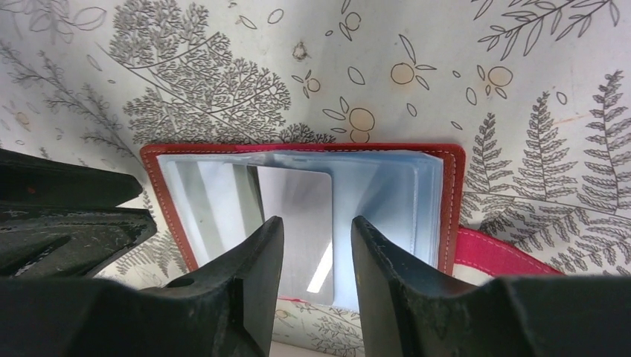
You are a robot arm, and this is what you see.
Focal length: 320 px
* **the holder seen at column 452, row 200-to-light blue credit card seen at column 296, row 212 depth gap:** 0.020 meters.
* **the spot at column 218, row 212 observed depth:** 0.170 meters.
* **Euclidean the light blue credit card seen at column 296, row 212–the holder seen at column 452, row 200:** 0.070 meters.
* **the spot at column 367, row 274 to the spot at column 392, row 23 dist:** 0.087 meters.
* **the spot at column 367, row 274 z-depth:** 0.095 meters.
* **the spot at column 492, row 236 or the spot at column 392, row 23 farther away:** The spot at column 492, row 236.
